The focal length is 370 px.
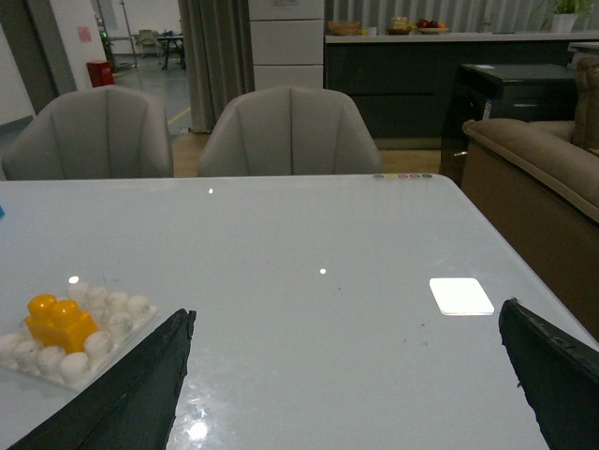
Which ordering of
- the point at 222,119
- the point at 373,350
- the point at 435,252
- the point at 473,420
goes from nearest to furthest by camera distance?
1. the point at 473,420
2. the point at 373,350
3. the point at 435,252
4. the point at 222,119

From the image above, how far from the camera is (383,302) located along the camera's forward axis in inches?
19.60

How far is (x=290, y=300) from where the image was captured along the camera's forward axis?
0.503 metres

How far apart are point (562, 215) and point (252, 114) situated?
3.047 feet

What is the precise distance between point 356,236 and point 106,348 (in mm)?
410

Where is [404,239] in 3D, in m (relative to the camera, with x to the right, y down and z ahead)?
(0.178, 0.017, 0.636)

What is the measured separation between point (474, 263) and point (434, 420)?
0.292 m

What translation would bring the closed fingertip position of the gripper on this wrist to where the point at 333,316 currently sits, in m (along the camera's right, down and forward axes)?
(0.034, 0.088, 0.375)

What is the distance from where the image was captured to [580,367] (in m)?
0.073

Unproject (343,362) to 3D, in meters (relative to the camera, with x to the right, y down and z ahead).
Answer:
(0.048, 0.147, 0.412)

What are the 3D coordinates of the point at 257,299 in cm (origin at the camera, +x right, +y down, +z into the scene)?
(-5.8, 9.4, 50.4)

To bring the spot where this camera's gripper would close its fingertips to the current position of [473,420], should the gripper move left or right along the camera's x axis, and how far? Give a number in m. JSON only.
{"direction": "right", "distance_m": 0.157}

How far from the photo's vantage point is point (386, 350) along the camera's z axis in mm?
428

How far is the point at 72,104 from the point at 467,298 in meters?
1.098

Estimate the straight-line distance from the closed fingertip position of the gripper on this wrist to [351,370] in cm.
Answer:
33.4

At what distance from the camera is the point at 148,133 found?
97.2 centimetres

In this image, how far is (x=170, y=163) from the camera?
3.166ft

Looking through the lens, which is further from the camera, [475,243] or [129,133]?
[129,133]

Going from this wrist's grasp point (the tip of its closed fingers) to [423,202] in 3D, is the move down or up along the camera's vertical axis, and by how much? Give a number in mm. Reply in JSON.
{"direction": "up", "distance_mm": 79}

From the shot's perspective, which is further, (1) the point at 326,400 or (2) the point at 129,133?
(2) the point at 129,133

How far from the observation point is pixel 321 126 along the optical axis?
0.990 metres

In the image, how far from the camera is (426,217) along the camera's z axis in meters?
0.706

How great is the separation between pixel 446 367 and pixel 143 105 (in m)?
0.958

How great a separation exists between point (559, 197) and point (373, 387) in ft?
3.322

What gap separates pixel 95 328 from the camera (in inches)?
16.26

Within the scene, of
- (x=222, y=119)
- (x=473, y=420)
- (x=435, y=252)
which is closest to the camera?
(x=473, y=420)

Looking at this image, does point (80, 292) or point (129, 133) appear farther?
point (129, 133)
